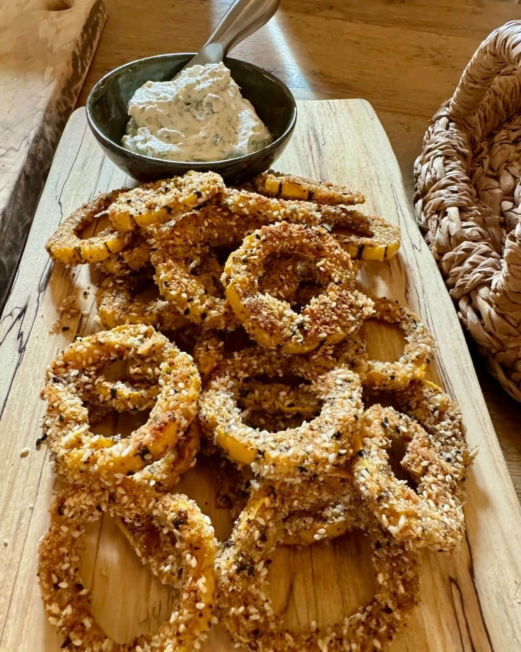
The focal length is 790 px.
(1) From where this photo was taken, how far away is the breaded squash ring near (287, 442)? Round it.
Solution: ~33 centimetres
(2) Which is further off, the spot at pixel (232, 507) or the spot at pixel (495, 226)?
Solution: the spot at pixel (495, 226)
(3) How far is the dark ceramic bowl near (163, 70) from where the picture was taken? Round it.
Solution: ~47 centimetres
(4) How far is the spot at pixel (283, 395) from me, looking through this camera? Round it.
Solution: ~35 centimetres
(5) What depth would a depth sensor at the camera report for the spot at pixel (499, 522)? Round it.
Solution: ~35 centimetres
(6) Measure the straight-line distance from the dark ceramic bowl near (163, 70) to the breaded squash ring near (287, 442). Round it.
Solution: ~26 centimetres
